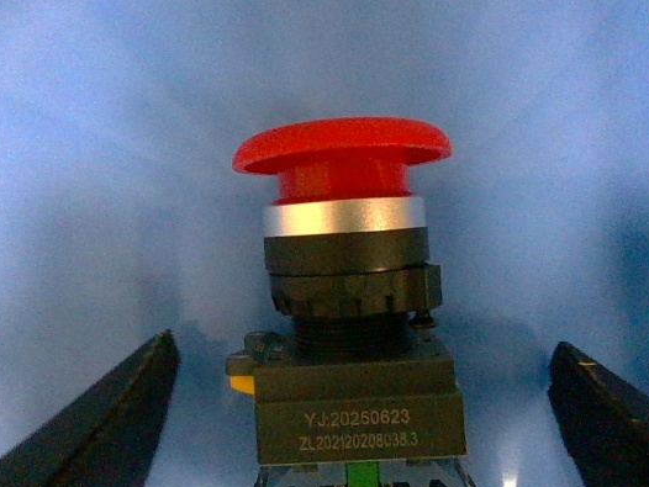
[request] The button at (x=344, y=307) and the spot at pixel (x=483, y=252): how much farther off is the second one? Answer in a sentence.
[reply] Taking the button at (x=344, y=307) as the reference, the spot at pixel (x=483, y=252) is farther away by 3.2 cm.
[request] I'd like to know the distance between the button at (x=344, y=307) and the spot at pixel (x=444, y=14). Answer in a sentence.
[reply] Going straight from the button at (x=344, y=307) to the spot at pixel (x=444, y=14) covers 7.6 cm.
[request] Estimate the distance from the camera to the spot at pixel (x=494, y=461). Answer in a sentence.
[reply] The spot at pixel (x=494, y=461) is at a depth of 10.6 cm.
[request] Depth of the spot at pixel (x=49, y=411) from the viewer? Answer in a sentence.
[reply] The estimated depth of the spot at pixel (x=49, y=411) from the camera is 10.9 cm.
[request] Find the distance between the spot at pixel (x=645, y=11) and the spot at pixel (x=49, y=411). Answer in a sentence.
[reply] The spot at pixel (x=645, y=11) and the spot at pixel (x=49, y=411) sit about 16.1 cm from each other.
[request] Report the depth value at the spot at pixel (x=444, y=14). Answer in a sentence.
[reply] The z-distance from the camera to the spot at pixel (x=444, y=14) is 11.2 cm.
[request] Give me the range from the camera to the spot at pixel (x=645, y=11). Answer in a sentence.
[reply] The spot at pixel (x=645, y=11) has a depth from the camera of 11.1 cm.
